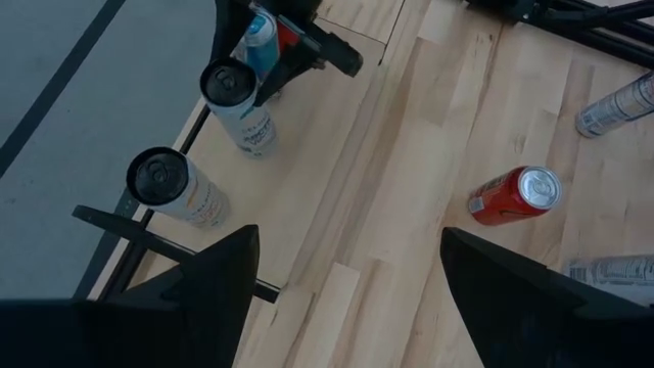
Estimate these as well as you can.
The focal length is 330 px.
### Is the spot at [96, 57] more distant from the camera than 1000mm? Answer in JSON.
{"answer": true}

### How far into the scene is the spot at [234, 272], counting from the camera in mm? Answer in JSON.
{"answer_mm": 79}

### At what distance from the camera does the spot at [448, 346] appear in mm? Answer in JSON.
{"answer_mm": 462}

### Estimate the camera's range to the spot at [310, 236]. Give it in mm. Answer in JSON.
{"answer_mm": 485}

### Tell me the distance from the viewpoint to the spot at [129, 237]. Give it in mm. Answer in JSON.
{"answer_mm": 298}

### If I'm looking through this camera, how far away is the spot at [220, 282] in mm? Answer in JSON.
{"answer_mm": 70}

